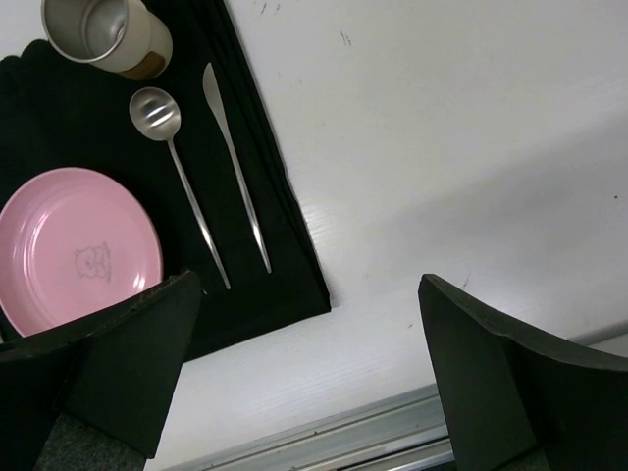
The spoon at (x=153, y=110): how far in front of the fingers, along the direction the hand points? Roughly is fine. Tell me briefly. It's 25 cm.
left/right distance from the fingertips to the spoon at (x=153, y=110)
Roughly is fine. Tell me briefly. For the spoon at (x=153, y=110): 16 cm to the left.
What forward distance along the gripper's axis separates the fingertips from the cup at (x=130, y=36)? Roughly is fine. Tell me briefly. The cup at (x=130, y=36) is 24 cm ahead.
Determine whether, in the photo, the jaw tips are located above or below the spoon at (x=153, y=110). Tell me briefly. The jaw tips appear below the spoon at (x=153, y=110) in the photo.
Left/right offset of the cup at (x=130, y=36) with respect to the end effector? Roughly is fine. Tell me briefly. Roughly 15 cm to the left.
